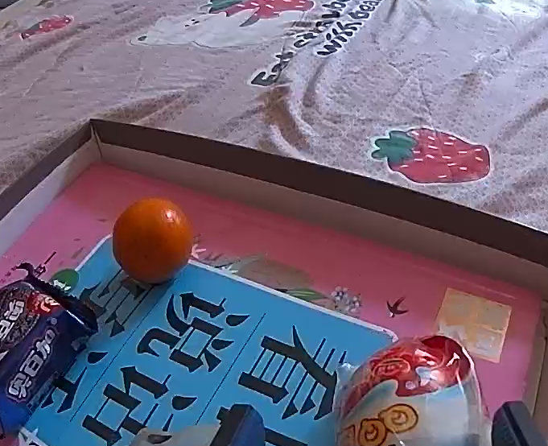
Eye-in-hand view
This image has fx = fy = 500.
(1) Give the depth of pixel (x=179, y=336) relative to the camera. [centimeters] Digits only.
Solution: 21.0
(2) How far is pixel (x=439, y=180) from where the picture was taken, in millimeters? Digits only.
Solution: 276
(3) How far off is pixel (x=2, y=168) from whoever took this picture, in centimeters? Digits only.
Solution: 31.1
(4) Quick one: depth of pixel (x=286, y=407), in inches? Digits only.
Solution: 7.1
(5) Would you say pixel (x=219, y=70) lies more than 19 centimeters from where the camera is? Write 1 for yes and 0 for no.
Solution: 1
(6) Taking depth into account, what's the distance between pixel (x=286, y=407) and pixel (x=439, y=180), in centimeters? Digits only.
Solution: 16.3
